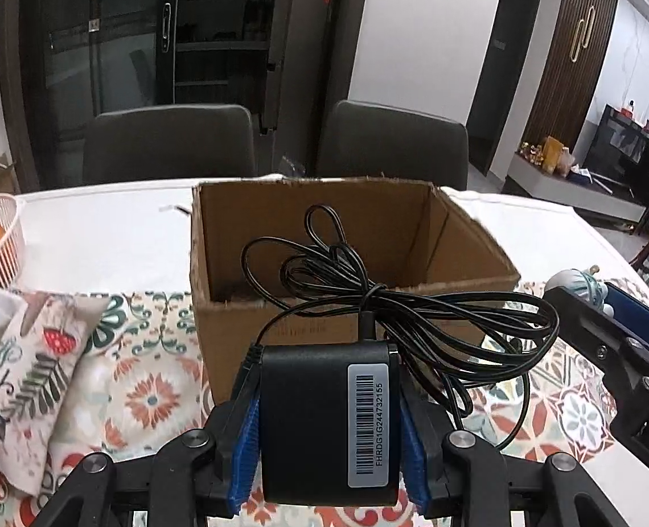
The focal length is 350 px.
Point x=283, y=512 lies at roughly 21.8 cm from the camera.
The depth of point x=181, y=225 minus the depth of point x=168, y=464 comes out to 42.1 cm.
Looking through the camera, point x=535, y=433 is about 28.7 cm away.
